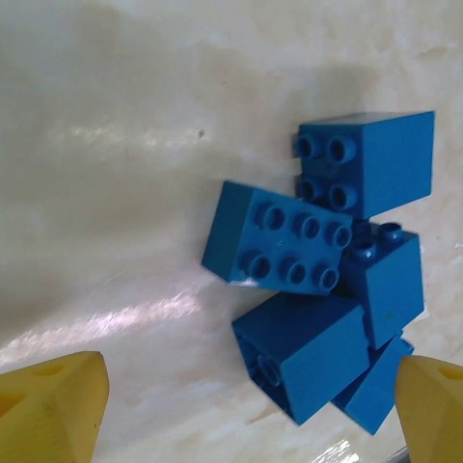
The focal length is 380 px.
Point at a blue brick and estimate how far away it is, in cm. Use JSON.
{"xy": [303, 342], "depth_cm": 12.9}
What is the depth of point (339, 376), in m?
0.14
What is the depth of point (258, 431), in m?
0.17
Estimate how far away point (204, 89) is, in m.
0.12
